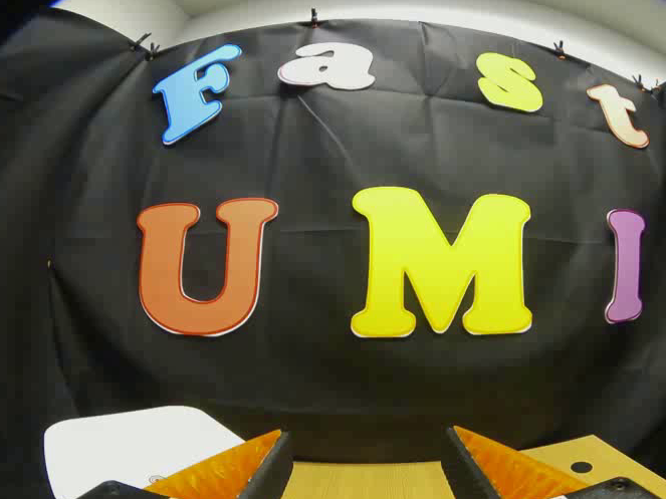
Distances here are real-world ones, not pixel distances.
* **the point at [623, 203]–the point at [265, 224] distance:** 32 inches
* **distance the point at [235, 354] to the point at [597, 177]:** 36 inches
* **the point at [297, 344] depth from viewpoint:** 21 inches
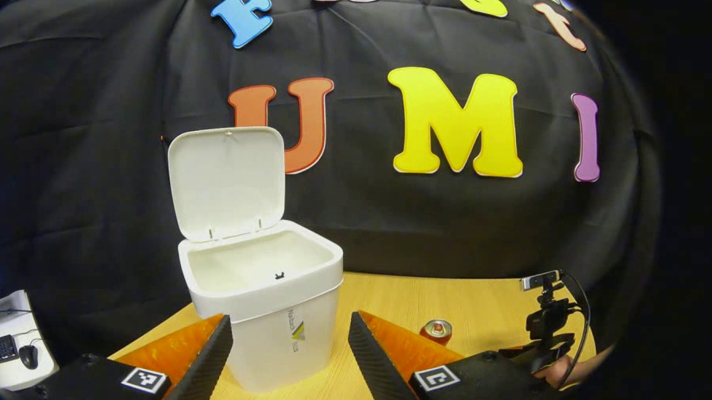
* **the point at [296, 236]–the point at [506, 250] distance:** 22 inches
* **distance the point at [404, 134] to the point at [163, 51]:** 33 inches
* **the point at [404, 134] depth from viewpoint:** 23 inches
